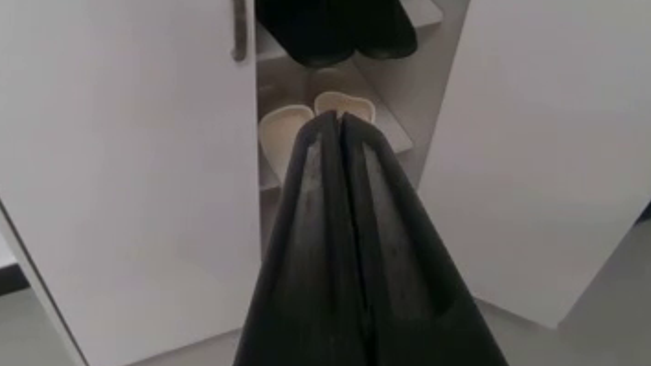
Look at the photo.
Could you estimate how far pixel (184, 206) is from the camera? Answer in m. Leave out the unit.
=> 0.60
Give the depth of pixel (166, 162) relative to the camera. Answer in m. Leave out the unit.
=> 0.54
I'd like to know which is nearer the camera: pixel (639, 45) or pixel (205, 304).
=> pixel (639, 45)
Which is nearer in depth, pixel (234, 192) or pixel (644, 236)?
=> pixel (234, 192)
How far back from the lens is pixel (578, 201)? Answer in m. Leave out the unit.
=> 0.70
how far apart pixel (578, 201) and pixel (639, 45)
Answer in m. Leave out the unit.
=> 0.21
